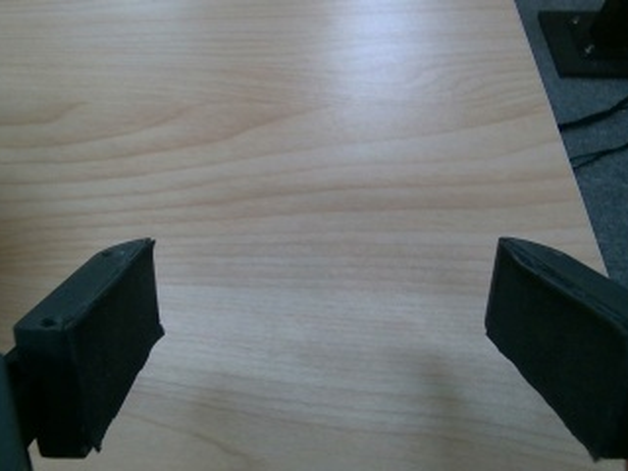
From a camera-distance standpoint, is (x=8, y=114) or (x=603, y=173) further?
(x=603, y=173)

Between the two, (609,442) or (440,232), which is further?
(440,232)

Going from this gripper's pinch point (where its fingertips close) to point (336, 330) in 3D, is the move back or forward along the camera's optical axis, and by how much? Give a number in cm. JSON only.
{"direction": "forward", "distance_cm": 2.0}

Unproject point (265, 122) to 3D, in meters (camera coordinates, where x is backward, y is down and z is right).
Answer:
(-0.180, -0.048, -0.021)

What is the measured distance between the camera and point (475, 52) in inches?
8.06

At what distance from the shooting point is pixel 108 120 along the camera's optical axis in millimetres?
181

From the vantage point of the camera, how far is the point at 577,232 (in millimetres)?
152

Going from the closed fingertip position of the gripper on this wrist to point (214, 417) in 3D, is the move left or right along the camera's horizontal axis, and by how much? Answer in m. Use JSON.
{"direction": "left", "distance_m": 0.030}

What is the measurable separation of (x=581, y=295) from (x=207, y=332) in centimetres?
9.9

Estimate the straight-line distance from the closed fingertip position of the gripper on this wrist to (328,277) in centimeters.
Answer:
3.0

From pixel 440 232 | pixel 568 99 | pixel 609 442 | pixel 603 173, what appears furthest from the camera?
pixel 568 99

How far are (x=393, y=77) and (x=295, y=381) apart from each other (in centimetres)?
14.1

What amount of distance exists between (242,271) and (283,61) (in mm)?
112

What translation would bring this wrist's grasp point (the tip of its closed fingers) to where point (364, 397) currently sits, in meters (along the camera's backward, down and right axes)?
(-0.010, 0.038, 0.012)

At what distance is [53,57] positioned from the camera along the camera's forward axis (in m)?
0.205

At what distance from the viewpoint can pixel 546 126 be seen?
0.589 ft

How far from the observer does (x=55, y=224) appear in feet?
0.499

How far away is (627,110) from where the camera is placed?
1.293 meters

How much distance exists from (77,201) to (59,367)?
0.375 feet

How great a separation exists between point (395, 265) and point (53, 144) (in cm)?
14.9

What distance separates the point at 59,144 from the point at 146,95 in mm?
43

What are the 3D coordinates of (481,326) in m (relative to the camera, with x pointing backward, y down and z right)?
(-0.134, 0.028, 0.051)

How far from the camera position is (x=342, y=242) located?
14.9 cm

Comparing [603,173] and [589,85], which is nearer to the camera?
[603,173]

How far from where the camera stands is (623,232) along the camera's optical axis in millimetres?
1085

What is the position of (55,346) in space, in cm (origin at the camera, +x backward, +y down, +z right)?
(-6.1, 1.7, -3.9)

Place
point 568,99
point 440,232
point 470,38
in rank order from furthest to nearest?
point 568,99 > point 470,38 > point 440,232
